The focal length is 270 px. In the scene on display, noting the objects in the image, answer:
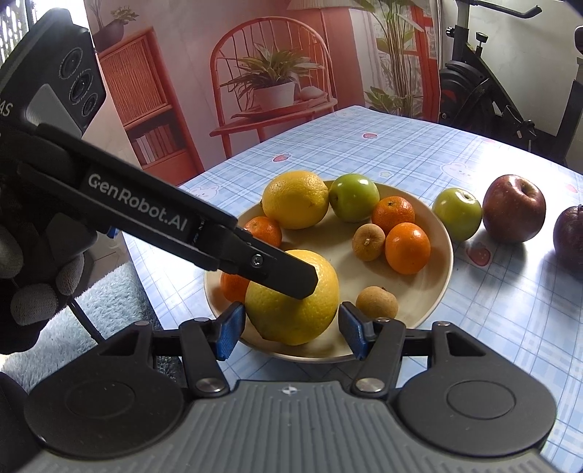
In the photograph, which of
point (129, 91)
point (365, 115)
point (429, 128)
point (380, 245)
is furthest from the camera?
point (129, 91)

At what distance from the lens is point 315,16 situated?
2.174 feet

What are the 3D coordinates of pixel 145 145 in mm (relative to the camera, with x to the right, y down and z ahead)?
(-485, -335, 796)

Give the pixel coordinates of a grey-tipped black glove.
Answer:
(33, 291)

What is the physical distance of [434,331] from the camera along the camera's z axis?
0.08m

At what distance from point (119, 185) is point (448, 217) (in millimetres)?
213

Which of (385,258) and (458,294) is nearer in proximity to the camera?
(458,294)

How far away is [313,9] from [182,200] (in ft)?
3.10

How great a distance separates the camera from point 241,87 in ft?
2.53

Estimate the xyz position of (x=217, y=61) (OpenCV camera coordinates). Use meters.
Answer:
(-0.222, -0.571, 0.694)

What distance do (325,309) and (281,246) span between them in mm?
125

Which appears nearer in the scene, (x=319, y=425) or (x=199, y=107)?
(x=319, y=425)

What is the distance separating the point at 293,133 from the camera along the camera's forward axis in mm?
496

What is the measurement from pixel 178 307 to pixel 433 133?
1.490ft

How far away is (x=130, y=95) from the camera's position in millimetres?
676

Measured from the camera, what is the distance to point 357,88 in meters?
0.86

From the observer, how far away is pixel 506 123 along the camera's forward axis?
24.94 inches

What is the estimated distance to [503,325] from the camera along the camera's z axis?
137 mm
